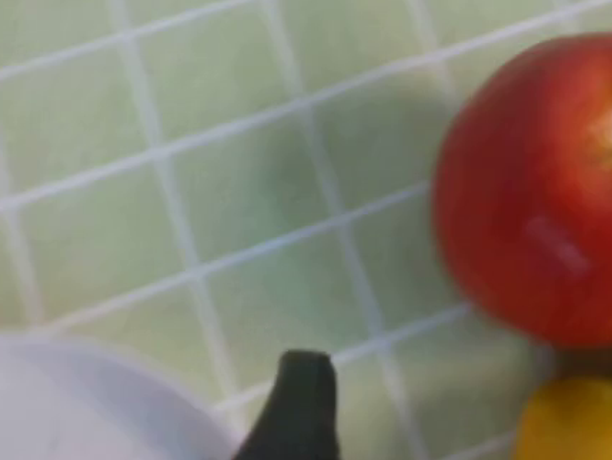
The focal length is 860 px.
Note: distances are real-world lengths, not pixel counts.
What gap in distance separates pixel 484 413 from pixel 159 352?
10.1 cm

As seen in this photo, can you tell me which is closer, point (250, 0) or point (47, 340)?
point (47, 340)

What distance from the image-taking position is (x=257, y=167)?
28.0 cm

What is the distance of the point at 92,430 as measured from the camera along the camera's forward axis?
0.249 m

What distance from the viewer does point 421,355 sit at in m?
0.270

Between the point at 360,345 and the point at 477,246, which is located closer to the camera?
the point at 477,246

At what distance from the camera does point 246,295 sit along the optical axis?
26.9 cm

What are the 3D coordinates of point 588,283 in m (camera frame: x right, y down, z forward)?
(0.069, 0.013, 0.216)

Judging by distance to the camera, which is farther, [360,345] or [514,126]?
[360,345]

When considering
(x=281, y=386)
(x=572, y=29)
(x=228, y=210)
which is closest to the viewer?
(x=281, y=386)

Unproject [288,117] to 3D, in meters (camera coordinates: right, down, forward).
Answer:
(-0.006, -0.037, 0.286)

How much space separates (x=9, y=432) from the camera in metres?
0.247

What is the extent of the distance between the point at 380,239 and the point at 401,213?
0.011m

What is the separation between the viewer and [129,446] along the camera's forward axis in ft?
0.817

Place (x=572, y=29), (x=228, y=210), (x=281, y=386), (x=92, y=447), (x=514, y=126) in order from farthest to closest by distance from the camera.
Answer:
(x=572, y=29) > (x=228, y=210) > (x=92, y=447) > (x=514, y=126) > (x=281, y=386)

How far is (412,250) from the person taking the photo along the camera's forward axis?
278 millimetres

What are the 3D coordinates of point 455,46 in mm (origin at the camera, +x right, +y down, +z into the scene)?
(51, -62, 298)

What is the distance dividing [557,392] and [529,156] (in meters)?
0.072

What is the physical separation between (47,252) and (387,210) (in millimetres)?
108

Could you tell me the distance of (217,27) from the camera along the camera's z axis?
292mm

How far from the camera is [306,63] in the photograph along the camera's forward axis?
291 millimetres

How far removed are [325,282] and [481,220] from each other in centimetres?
6.5
